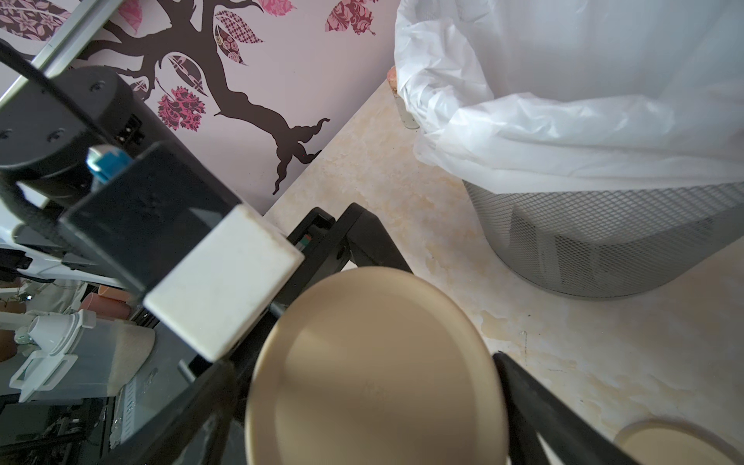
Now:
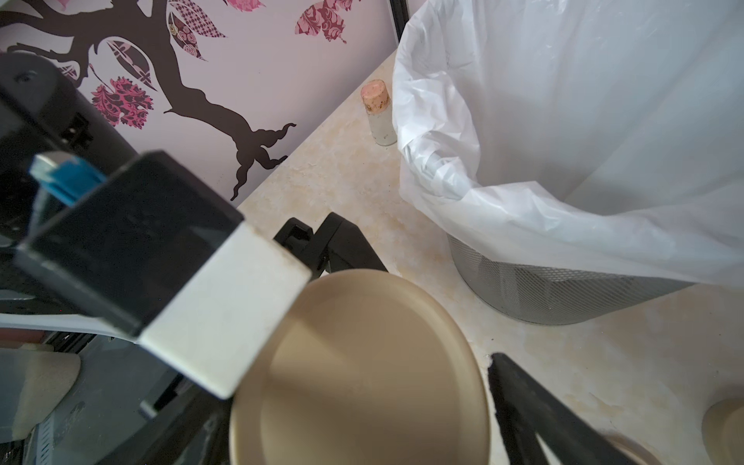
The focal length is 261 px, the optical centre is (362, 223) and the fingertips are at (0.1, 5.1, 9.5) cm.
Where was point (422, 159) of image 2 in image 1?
[417, 95]
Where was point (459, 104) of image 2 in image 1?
[460, 42]
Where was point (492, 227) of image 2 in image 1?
[483, 147]
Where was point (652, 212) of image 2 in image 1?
[661, 98]
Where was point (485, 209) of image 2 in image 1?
[473, 126]
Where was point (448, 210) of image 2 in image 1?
[445, 142]
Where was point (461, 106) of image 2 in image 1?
[462, 45]
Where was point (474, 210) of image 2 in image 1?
[464, 132]
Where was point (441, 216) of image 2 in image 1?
[444, 157]
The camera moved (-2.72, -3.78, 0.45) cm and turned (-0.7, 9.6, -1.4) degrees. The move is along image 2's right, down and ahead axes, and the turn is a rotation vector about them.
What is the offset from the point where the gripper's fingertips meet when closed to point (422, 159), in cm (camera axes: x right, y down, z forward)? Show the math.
Match in image 1: (417, 95)
Lens distortion: small
With the camera's turn undone = (417, 95) rotated by (0.7, -9.6, 1.4) degrees = (376, 95)
Disparity in y = 95 − 159 = -64 px
Pixels from centre = 95 − 223 = -128 px
Depth = (focal length × move down − pixels from centre × move ahead) ÷ disparity = (261 × (-3.78) − (-128) × 0.45) ÷ (-64) = (-986.58 − (-57.6)) ÷ (-64) = -928.98 ÷ (-64) = 14.5 cm
Right of the camera ≈ 3.3 cm
Down from the camera ≈ -3.3 cm
Offset = (right, down, depth) − fingertips = (3.3, -3.3, 14.5) − (0.1, 5.1, 9.5) = (3.2, -8.4, 5.0) cm
Would closing now pinch that exact spot? no
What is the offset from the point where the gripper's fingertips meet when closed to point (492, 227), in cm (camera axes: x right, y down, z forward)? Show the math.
Match in image 1: (483, 147)
Lens distortion: small
With the camera's turn undone = (483, 147) rotated by (0.7, -9.6, 1.4) degrees = (435, 151)
Disparity in y = 151 − 227 = -76 px
Pixels from centre = 151 − 223 = -72 px
Depth = (focal length × move down − pixels from centre × move ahead) ÷ disparity = (261 × (-3.78) − (-72) × 0.45) ÷ (-76) = (-986.58 − (-32.4)) ÷ (-76) = -954.18 ÷ (-76) = 12.6 cm
Right of the camera = (x − centre x) × depth ÷ focal length = (492 − 362) × 12.6 ÷ 261 = 6.3 cm
Down from the camera = (y − centre y) × depth ÷ focal length = (227 − 223) × 12.6 ÷ 261 = 0.2 cm
Offset = (right, down, depth) − fingertips = (6.3, 0.2, 12.6) − (0.1, 5.1, 9.5) = (6.2, -4.9, 3.1) cm
Would closing now pinch that exact spot? no
